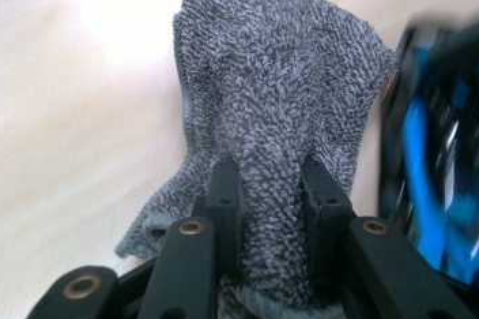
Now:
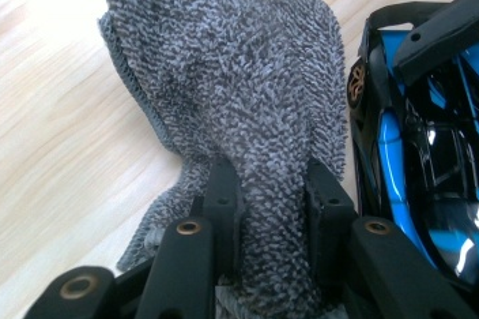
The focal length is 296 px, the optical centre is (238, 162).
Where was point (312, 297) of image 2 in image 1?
moved
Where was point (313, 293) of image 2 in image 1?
moved
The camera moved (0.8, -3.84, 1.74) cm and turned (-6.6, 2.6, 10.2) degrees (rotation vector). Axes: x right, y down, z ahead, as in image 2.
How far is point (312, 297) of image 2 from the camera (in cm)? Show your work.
In image 1: it moved, so can't triangulate
Depth by eye ≈ 7.5 cm
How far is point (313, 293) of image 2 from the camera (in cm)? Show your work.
In image 1: it moved, so can't triangulate
Depth by eye ≈ 7.5 cm
